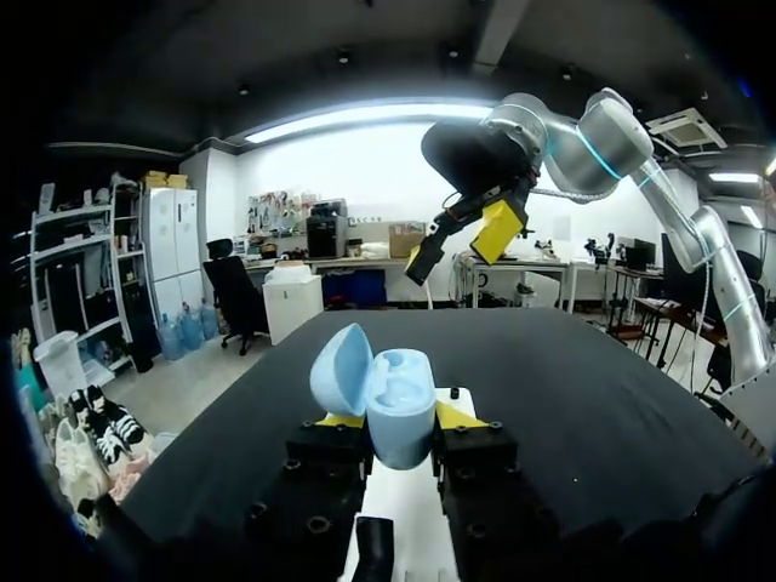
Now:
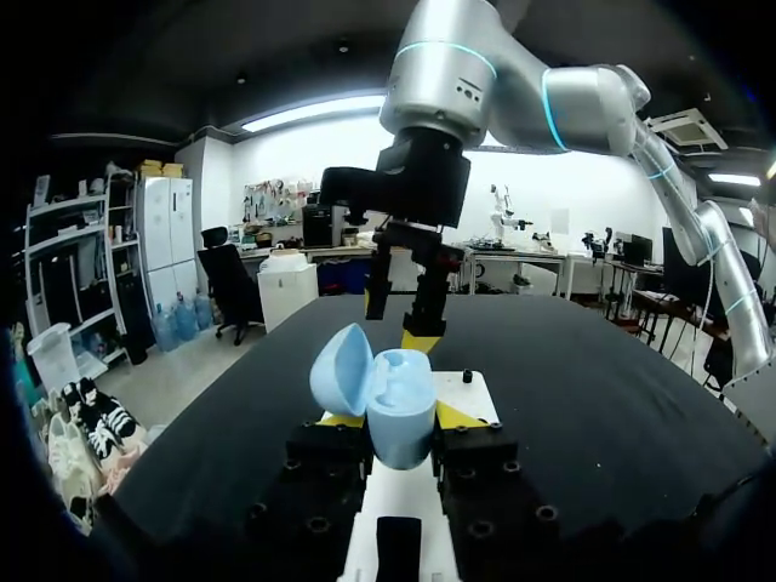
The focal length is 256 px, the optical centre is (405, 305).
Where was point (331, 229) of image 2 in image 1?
[335, 241]
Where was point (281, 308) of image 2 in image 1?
[287, 319]
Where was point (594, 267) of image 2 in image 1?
[597, 273]
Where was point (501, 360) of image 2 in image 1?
[494, 372]
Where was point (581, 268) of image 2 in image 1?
[584, 275]
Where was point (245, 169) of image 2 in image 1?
[249, 180]
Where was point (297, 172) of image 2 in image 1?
[301, 184]
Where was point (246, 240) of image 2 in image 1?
[251, 251]
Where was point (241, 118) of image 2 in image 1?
[245, 129]
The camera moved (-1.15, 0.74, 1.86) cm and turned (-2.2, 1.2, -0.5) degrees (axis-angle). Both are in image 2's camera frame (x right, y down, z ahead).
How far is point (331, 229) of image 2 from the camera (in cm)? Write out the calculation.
Same point in image 1: (335, 241)
Lens distortion: small
With the camera's turn undone = (335, 241) rotated by (2.2, -1.2, 0.5) degrees = (329, 229)
Disparity in x = 329 − 331 = -2 px, too small to triangulate
Depth by eye ≈ 249.2 cm
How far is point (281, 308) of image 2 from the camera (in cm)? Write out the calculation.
Same point in image 1: (287, 319)
Lens distortion: too large to triangulate
Depth by eye ≈ 206.5 cm
